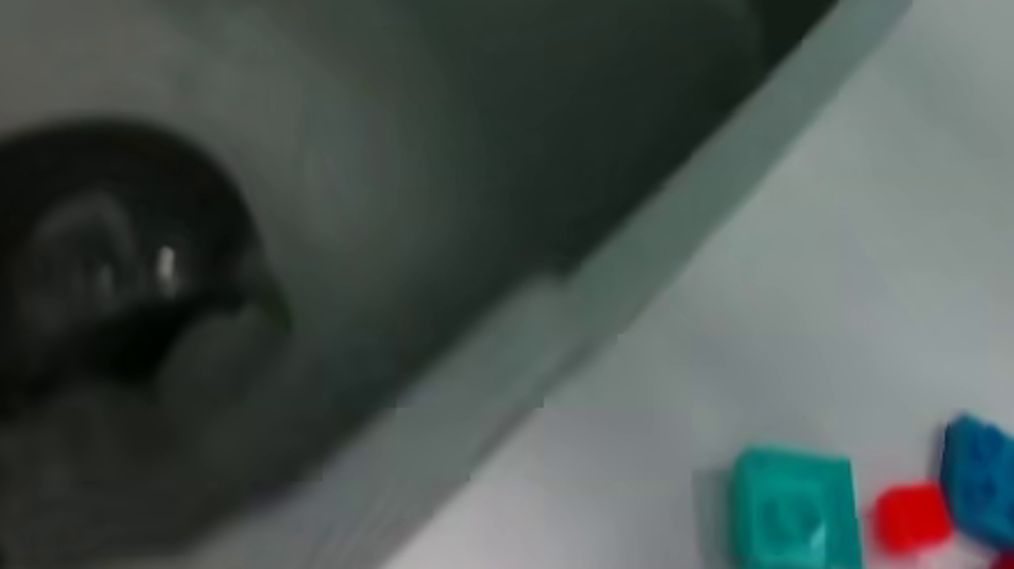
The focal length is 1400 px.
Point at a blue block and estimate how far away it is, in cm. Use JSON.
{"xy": [996, 478], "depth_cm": 40.0}
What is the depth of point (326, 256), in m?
0.357
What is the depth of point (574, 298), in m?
0.196
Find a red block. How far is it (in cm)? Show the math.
Pixel: (909, 517)
Opposite edges: (875, 528), (946, 507)
Size in the image = √((946 - 875)² + (528 - 507)²) = 74 px
Actual size ≈ 2.0 cm
Depth = focal length · actual size / size in the image = 1400 · 2.0 / 74 = 37.8 cm
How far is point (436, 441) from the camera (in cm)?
17.7
